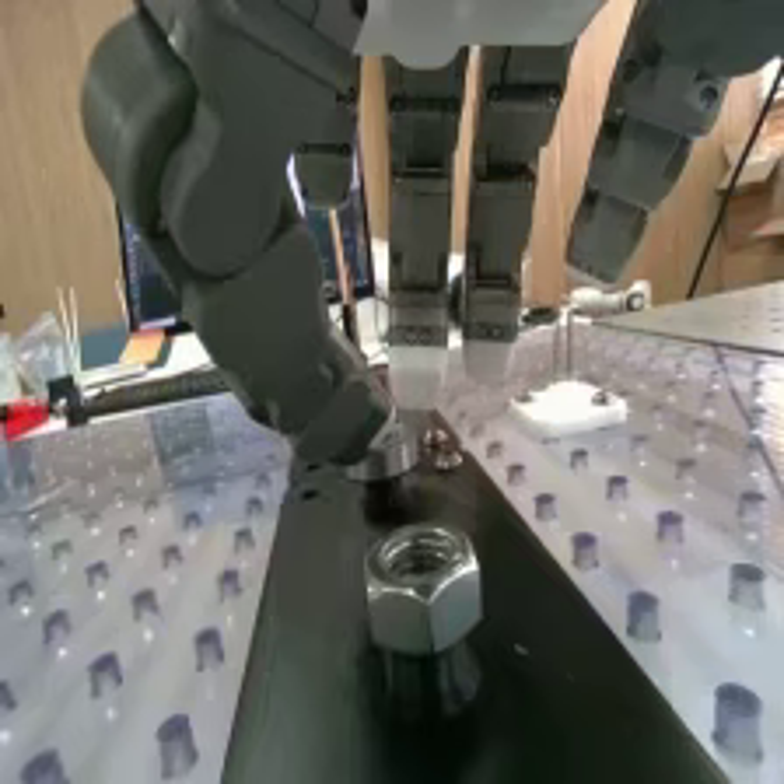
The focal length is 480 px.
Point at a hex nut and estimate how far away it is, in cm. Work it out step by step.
Position in the image: (421, 582)
Edge pixels: (370, 595), (478, 586)
Size in pixels = sqrt((478 - 370)^2 + (595 - 586)^2) = 108 px
Actual size ≈ 1.8 cm
Depth = focal length * actual size / size in pixels = 480 * 1.8 / 108 = 8.0 cm
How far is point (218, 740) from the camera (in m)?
0.090
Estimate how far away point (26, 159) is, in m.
2.378
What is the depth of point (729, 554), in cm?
11.2
